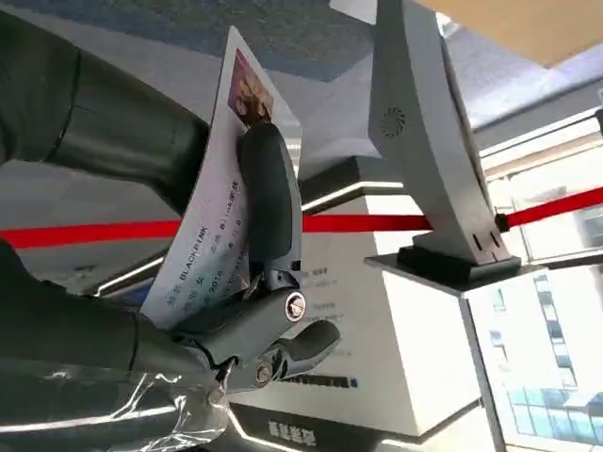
distance camera to point (x=326, y=434)	3.59 m.
farther of point (x=317, y=59) and point (x=459, y=150)	Point (x=317, y=59).
sensor-to-point (x=347, y=436) distance	3.43 m.
camera-to-point (x=369, y=435) distance	3.26 m.
estimated depth of point (x=504, y=396)	3.59 m.
point (x=383, y=366) z distance from camera	3.13 m.
